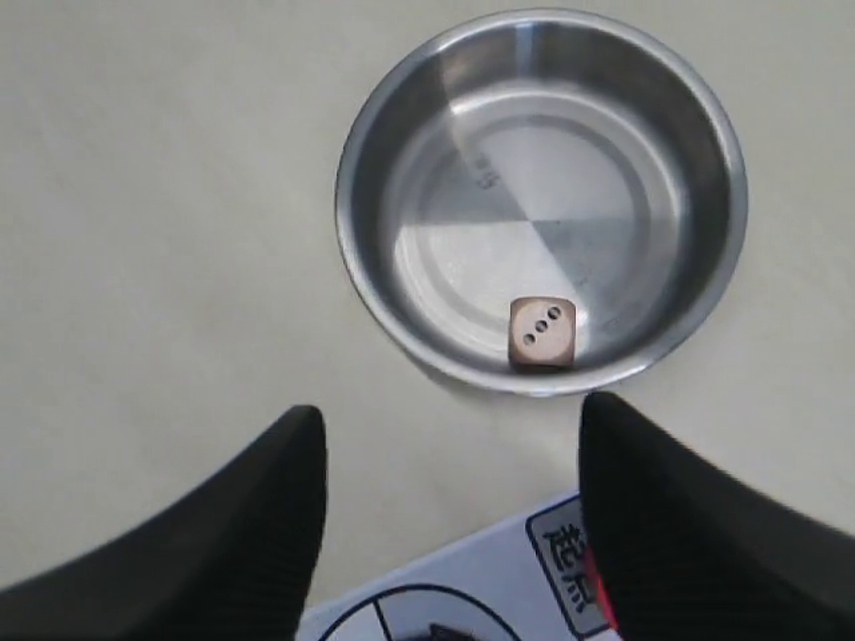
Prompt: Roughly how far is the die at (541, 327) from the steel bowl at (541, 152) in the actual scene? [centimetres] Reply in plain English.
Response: That's roughly 10.0 centimeters.

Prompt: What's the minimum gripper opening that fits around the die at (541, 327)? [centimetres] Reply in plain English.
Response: Around 2.8 centimeters across.

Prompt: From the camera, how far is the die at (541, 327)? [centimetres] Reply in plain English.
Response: 28.9 centimeters, roughly.

